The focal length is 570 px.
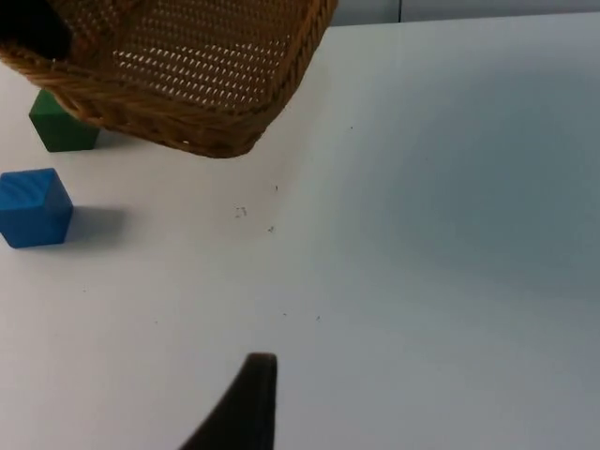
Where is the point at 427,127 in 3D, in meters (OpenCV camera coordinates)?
(0.136, -0.122, 0.610)

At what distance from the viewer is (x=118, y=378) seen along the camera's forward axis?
0.440 m

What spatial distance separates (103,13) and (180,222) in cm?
18.9

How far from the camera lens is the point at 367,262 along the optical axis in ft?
1.629

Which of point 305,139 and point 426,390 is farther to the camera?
point 305,139

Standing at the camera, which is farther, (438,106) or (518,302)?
(438,106)

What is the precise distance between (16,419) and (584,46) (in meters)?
0.708

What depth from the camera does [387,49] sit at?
2.342 feet

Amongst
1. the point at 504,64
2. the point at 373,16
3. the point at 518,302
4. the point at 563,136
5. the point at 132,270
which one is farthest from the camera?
the point at 373,16

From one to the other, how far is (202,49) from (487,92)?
34.0cm

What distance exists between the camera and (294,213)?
1.774 feet

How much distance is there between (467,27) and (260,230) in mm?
414

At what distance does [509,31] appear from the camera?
72.0 cm

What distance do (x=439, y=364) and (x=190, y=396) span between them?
0.611 feet

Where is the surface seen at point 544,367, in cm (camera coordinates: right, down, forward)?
(17.9, 9.2, 42.2)

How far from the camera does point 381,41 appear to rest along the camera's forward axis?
726 millimetres

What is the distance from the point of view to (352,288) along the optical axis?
0.479m

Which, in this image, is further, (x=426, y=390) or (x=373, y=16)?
(x=373, y=16)

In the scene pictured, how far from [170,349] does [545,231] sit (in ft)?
1.102

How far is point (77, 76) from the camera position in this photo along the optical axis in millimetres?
346

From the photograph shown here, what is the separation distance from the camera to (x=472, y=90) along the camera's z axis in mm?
646

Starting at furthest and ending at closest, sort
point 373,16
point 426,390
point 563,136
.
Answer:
point 373,16, point 563,136, point 426,390

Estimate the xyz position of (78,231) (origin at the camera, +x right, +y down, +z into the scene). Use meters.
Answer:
(-0.209, -0.010, 0.546)
